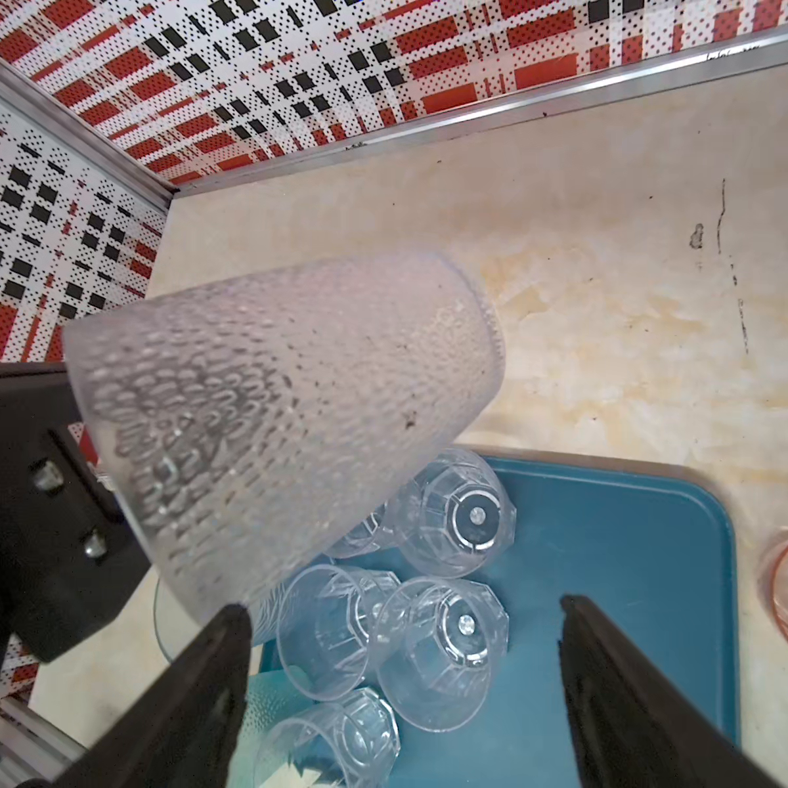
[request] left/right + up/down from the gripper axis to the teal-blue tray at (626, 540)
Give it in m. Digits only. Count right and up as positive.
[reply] [+0.171, -0.160]
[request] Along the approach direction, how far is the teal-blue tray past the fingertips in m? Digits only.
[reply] 0.193
